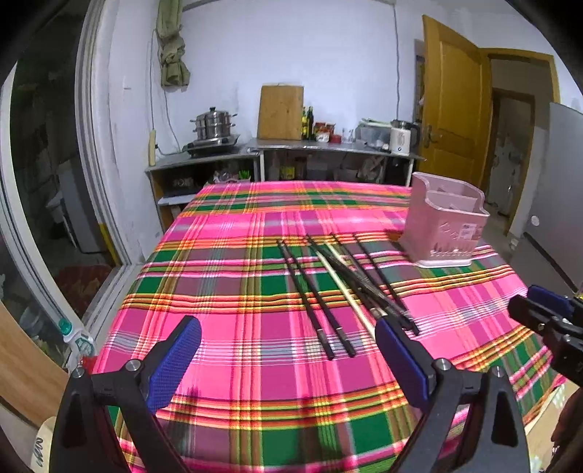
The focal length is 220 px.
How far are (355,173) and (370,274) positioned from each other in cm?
151.6

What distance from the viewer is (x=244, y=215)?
1.582 feet

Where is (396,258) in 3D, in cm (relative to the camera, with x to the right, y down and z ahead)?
(18.5, 0.6, 35.6)

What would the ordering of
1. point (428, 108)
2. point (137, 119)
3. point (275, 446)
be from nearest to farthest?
point (275, 446) → point (137, 119) → point (428, 108)

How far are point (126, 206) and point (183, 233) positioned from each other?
96.3 cm

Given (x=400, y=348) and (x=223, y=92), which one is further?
(x=223, y=92)

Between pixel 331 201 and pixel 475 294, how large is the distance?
0.397 metres

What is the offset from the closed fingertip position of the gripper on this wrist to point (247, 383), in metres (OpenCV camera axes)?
(-0.041, 0.093, 0.063)

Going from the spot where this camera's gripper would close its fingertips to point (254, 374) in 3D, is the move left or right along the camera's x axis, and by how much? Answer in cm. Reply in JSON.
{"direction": "left", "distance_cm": 3.5}

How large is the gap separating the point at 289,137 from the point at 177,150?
2.951ft

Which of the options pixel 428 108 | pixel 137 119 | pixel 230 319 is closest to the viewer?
pixel 230 319

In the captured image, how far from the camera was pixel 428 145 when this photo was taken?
4.180 ft

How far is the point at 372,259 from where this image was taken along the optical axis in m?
0.354

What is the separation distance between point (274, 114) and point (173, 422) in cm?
175.0

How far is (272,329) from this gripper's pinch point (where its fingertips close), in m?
0.132

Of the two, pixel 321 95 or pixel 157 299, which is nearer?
pixel 157 299

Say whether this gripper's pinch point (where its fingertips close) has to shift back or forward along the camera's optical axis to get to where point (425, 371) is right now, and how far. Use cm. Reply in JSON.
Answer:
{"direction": "back", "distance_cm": 7.0}

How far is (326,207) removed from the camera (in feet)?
1.695

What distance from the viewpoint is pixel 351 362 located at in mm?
212

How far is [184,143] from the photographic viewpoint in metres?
1.509

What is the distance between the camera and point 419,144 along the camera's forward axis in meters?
1.287

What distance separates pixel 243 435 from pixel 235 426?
0.011 m

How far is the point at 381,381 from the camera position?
19.0 centimetres

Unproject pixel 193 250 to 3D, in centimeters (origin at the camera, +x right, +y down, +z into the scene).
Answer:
(-16.9, -0.7, 37.3)

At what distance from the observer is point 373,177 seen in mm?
1640

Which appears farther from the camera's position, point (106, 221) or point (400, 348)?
point (106, 221)

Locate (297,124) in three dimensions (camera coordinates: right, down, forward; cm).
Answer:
(6.1, -95.6, 144.7)
